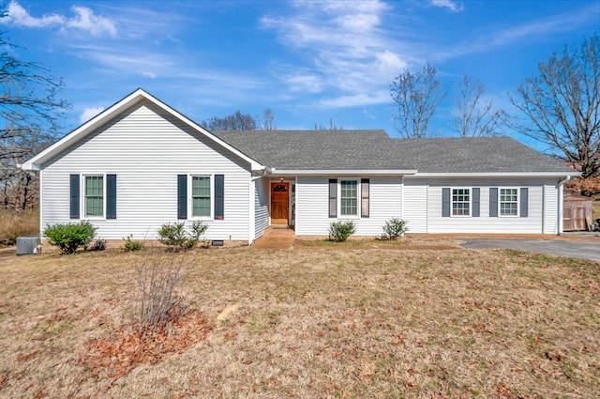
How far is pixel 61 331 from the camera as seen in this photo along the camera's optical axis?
4.89 m

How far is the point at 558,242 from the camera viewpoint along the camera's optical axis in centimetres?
1250

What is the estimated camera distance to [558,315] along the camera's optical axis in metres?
5.35

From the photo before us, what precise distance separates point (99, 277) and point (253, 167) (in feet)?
19.3

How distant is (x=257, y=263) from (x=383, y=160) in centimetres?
793

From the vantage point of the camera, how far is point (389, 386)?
3.46m

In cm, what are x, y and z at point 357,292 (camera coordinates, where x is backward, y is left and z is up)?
(-652, -120, -193)

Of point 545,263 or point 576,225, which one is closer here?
point 545,263

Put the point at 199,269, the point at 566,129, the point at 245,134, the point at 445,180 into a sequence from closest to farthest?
the point at 199,269 < the point at 445,180 < the point at 245,134 < the point at 566,129

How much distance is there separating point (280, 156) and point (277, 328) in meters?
10.9

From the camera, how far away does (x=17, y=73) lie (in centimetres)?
1630

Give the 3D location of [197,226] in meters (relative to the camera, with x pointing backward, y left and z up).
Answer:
(-11.55, 3.79, -1.00)

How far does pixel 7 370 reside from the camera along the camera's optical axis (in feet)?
12.7

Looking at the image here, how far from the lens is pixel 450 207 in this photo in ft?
49.5

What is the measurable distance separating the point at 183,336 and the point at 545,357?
4.96 meters

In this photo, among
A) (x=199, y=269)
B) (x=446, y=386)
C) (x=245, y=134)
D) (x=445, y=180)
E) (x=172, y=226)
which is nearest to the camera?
(x=446, y=386)

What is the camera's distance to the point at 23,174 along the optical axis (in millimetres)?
18766

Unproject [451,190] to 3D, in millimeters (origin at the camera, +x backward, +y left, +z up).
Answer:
(-15016, -7256, 449)

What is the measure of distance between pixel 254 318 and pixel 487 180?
13816 mm

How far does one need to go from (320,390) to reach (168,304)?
107 inches

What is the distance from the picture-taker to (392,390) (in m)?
3.40

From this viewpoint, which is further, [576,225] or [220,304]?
[576,225]

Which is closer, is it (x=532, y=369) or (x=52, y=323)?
(x=532, y=369)
